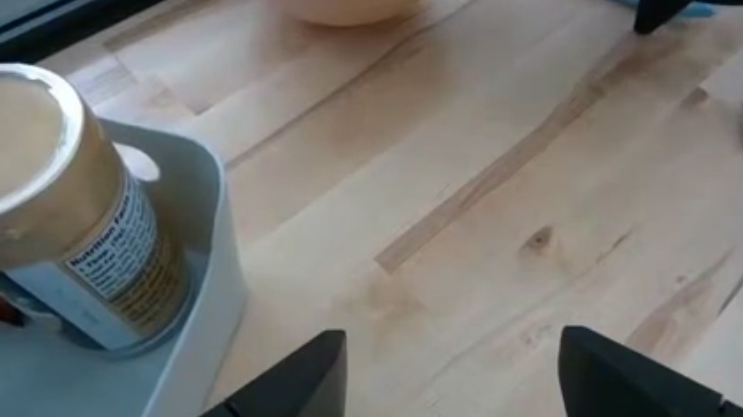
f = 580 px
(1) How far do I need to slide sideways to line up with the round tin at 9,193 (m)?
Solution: left: 0.115 m
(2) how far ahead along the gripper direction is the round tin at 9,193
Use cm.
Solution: 5.0 cm
